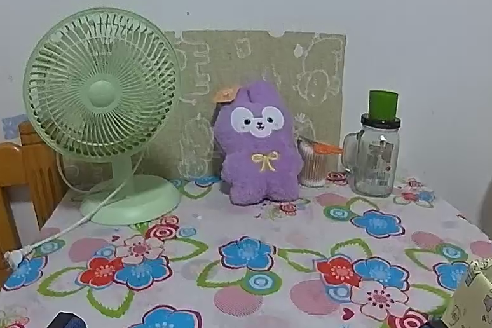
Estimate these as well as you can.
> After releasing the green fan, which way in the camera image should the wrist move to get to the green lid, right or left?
right
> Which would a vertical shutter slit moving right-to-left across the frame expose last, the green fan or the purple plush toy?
the green fan
